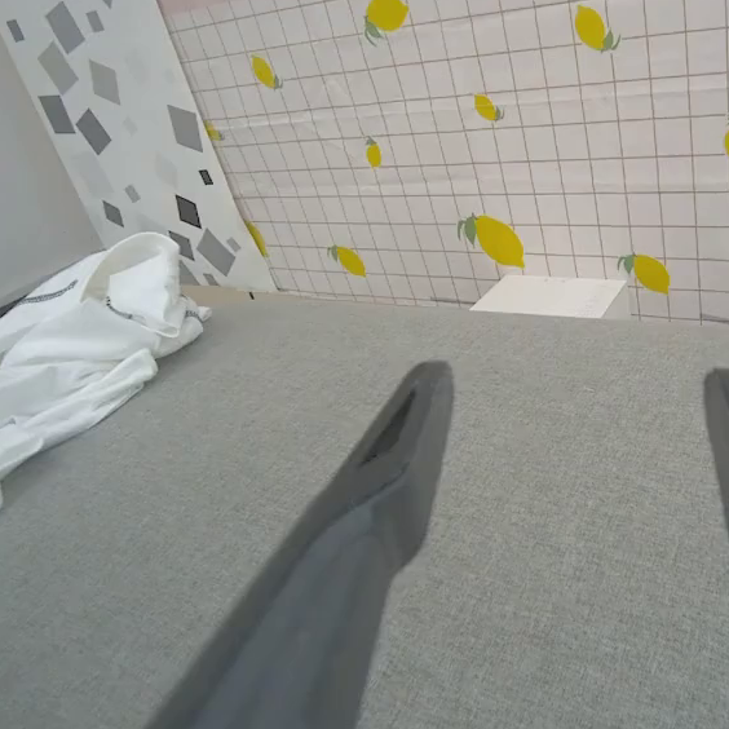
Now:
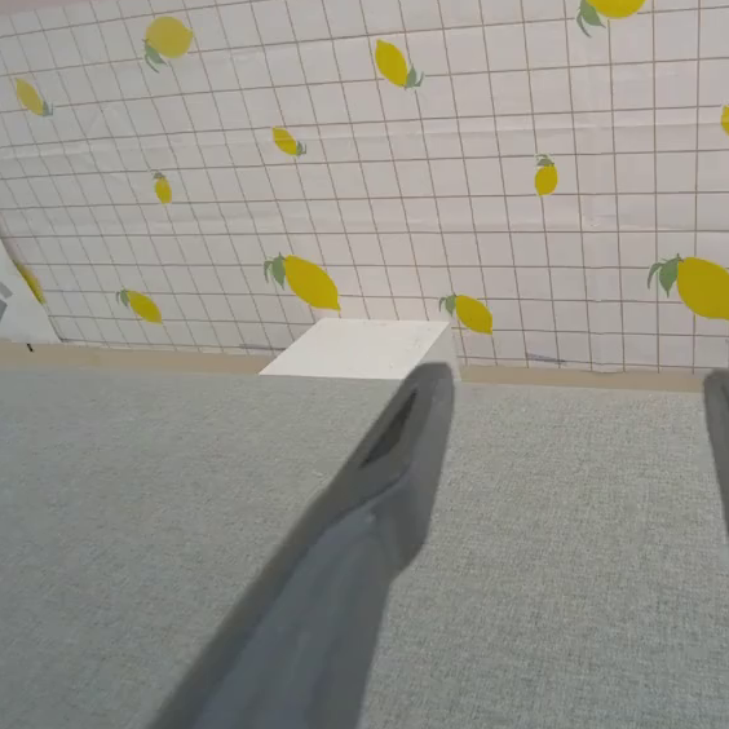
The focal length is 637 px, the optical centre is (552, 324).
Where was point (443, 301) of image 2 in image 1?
[623, 261]
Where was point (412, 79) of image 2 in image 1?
[609, 42]
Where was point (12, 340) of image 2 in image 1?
[237, 289]
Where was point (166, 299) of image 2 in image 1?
[369, 254]
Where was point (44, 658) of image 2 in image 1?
hidden
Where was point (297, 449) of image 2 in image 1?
[564, 364]
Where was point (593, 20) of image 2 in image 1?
out of view
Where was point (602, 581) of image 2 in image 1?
out of view
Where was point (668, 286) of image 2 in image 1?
out of view
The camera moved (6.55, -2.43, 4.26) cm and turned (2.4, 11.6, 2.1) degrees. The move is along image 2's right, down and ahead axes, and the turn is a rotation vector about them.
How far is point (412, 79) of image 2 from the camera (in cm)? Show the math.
Same point in image 1: (609, 42)
Lens distortion: small
With the camera's turn undone = (609, 42) rotated by (-2.4, -11.6, -2.1) degrees = (470, 73)
Shift in x = 470 - 412 = 58 px
Pixels from centre = 470 - 552 = -82 px
Depth = (focal length * move right - pixels from centre * move ahead) / shift = (637 * 6.55 - (-82) * 4.26) / 58 = (4172.35 - (-349.32)) / 58 = 4521.67 / 58 = 78.0 cm
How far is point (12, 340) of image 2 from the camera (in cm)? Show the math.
Same point in image 1: (237, 289)
Lens distortion: too large to triangulate
Depth: about 119.3 cm
